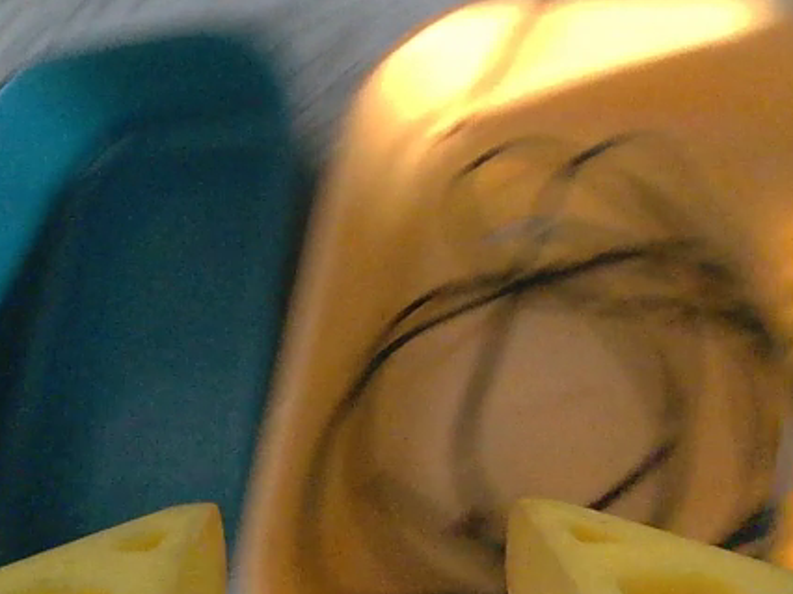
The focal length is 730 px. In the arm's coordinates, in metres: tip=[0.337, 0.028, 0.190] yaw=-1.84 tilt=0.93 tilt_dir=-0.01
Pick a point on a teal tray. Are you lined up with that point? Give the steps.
Teal tray: pixel (77, 377)
Spot straight below the gripper: (529, 576)
Error right in the image ≈ -0.190 m
Error up in the image ≈ 0.088 m
Image right, in the arm's axes = (cos(yaw), sin(yaw)) = (cos(-1.84), sin(-1.84)) = (-0.266, -0.964)
Image up, in the arm's axes = (-sin(yaw), cos(yaw)) = (0.964, -0.266)
Move = error right · image right + error up · image up = -0.190 · (-0.266, -0.964) + 0.088 · (0.964, -0.266) = (0.135, 0.160) m
Goal = tip + move = (0.337, 0.028) + (0.135, 0.160) = (0.472, 0.188) m
Distance to move = √(0.135² + 0.160²) = 0.209 m
Lined up (within 0.02 m)? 0.209 ≥ 0.02, so no
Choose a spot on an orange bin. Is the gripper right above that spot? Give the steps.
Orange bin: pixel (784, 116)
Spot straight below the gripper: (529, 576)
Error right in the image ≈ 0.106 m
Error up in the image ≈ 0.138 m
Image right, in the arm's axes = (cos(yaw), sin(yaw)) = (cos(-1.84), sin(-1.84)) = (-0.266, -0.964)
Image up, in the arm's axes = (-sin(yaw), cos(yaw)) = (0.964, -0.266)
Move = error right · image right + error up · image up = 0.106 · (-0.266, -0.964) + 0.138 · (0.964, -0.266) = (0.105, -0.139) m
Goal = tip + move = (0.337, 0.028) + (0.105, -0.139) = (0.442, -0.111) m
Distance to move = √(0.105² + (-0.139)²) = 0.174 m
Lined up (within 0.02 m)? 0.174 ≥ 0.02, so no
